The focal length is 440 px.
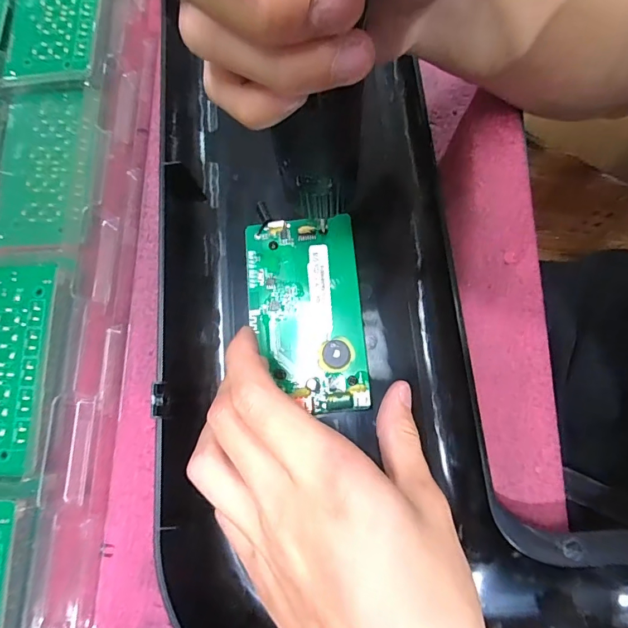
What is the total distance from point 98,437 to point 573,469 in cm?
35.3

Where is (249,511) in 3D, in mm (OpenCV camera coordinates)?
(-24, 74, 164)

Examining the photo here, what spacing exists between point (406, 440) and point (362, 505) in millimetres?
50

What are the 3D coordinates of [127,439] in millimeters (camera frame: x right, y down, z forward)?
(-99, 67, 233)

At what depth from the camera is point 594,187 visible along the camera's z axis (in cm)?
57.8

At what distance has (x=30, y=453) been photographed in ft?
0.700

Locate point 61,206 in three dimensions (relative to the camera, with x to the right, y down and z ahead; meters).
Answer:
(-0.152, -0.064, 0.262)

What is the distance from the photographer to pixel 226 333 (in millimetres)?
237

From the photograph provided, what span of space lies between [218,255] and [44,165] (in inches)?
4.95

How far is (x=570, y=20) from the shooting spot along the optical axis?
207mm

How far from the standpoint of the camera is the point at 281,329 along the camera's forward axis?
233mm

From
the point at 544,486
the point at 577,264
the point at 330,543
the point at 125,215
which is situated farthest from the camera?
the point at 577,264

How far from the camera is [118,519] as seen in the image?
8.73 inches

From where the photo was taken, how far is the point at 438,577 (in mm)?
140

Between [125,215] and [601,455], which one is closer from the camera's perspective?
[125,215]

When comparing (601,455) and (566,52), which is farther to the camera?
(601,455)

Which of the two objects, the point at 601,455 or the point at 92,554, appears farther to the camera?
the point at 601,455

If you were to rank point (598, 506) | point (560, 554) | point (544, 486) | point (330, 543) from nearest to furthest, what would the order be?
point (330, 543) → point (560, 554) → point (544, 486) → point (598, 506)

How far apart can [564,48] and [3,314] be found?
31.6 cm

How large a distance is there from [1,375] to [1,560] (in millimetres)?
86

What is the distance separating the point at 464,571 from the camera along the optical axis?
0.488ft

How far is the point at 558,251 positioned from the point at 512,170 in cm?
60.9

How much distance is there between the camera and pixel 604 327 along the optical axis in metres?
0.369
